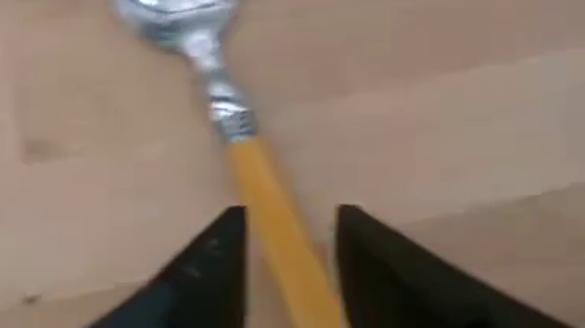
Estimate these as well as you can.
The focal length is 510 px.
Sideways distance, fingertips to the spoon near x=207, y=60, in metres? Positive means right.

-0.022

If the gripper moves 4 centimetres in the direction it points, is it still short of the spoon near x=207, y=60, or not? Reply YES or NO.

YES

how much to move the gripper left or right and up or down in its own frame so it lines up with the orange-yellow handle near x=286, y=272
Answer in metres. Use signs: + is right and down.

(0.003, 0.037)

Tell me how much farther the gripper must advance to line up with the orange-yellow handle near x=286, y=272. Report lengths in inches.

1.5

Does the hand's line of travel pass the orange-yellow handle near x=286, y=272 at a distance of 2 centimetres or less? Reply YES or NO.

NO

